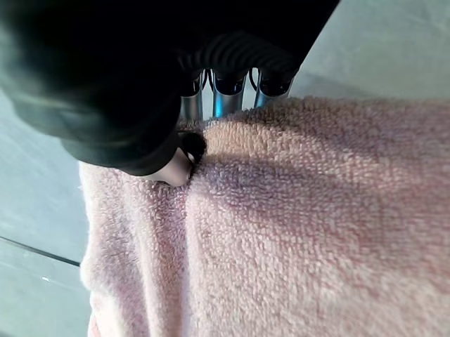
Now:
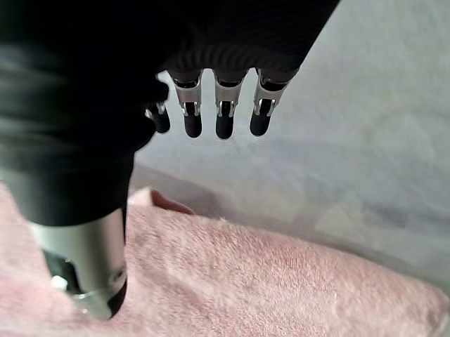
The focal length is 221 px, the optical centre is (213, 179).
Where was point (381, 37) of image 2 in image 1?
out of view
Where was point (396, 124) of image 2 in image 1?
out of view
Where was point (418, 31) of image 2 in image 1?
out of view
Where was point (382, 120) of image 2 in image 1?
out of view
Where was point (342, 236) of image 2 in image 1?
out of view
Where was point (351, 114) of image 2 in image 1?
out of view
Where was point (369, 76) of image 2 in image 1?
out of view
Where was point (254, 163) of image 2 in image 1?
[421, 83]
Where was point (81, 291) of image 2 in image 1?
on the gripper
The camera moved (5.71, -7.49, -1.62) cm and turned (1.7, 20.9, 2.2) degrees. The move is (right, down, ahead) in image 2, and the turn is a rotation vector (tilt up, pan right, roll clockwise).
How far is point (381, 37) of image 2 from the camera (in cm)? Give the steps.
In image 1: out of view, so can't triangulate
Estimated depth ≈ 27.9 cm
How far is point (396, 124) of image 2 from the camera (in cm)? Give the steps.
In image 1: out of view, so can't triangulate
Estimated depth ≈ 30.4 cm
